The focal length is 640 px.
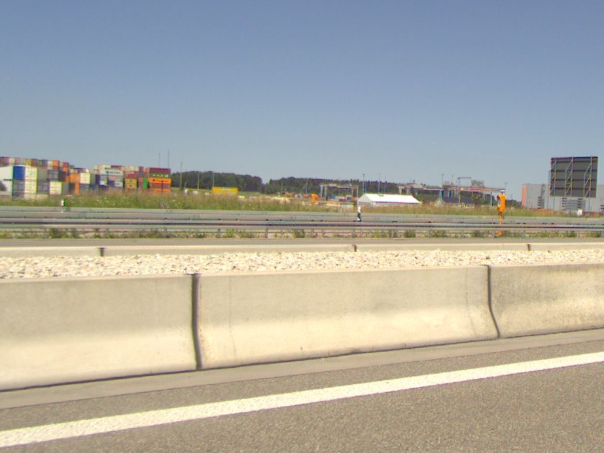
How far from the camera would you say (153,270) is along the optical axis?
19.5ft

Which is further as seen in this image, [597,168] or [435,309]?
[597,168]

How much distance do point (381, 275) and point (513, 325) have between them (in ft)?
6.17

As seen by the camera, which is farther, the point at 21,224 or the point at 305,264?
the point at 21,224

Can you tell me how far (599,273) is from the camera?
835cm

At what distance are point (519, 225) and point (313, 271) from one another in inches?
1256

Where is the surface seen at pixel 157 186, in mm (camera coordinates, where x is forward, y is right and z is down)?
(39993, -8598, -2307)

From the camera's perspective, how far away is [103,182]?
131ft

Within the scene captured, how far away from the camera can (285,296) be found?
6.40m

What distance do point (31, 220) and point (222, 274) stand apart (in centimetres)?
1839

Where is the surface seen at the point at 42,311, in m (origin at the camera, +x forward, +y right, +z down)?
(5.56, -2.10, 0.67)

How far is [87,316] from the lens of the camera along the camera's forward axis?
5658 millimetres

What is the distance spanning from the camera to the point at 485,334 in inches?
285

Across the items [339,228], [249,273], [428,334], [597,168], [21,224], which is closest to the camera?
[249,273]

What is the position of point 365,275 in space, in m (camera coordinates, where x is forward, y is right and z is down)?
(6.79, 0.68, 0.49)

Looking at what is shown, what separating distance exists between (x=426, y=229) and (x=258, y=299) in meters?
25.1

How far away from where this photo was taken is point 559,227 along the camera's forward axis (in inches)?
1358

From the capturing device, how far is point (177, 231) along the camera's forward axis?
985 inches

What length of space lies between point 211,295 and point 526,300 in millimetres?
3961

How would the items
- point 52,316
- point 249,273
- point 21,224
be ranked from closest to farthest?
point 52,316
point 249,273
point 21,224

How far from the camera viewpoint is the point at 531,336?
7.22m

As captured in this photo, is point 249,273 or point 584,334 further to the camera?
point 584,334

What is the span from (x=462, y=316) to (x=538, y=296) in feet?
4.13
